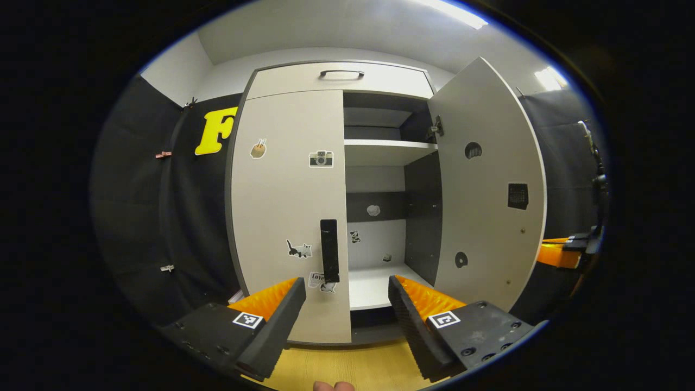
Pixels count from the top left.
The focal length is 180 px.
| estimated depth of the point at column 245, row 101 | 33.7 centimeters |
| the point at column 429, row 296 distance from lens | 9.4 centimeters |
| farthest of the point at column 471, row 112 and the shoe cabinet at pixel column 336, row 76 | The shoe cabinet at pixel column 336, row 76 |
